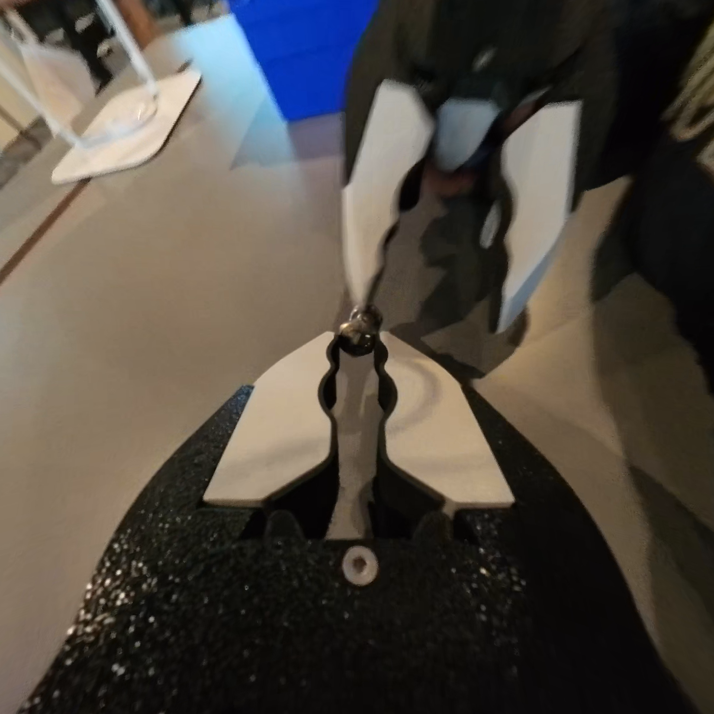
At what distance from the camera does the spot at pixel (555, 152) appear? 11.9 cm
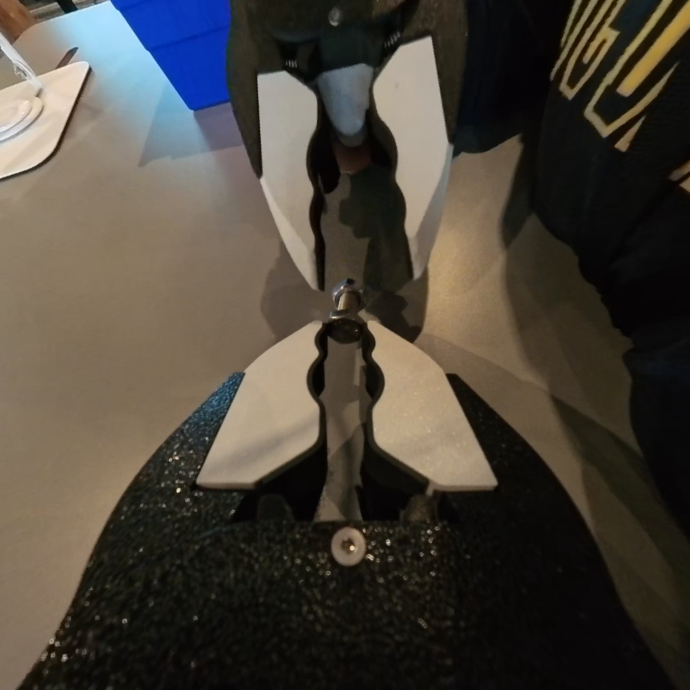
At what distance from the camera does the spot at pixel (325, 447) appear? 7.5 cm
